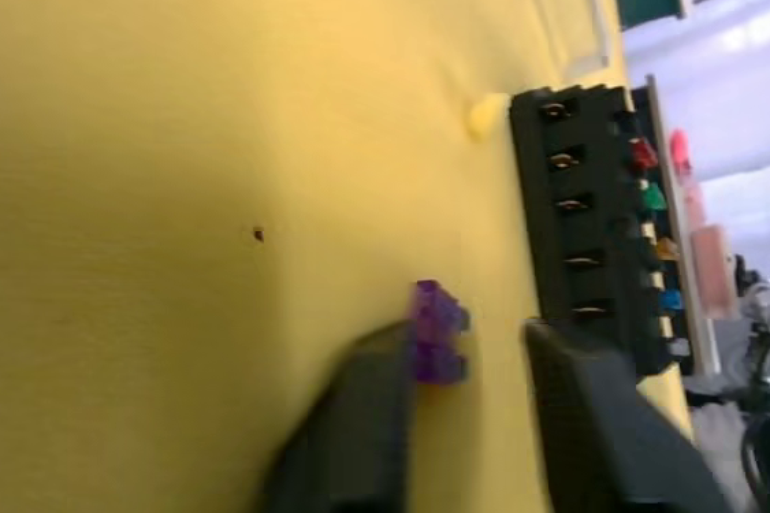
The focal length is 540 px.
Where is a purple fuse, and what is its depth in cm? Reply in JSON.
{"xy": [438, 333], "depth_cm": 9.6}
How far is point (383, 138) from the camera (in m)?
0.107
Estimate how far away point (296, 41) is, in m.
0.088
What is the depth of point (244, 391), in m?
0.068
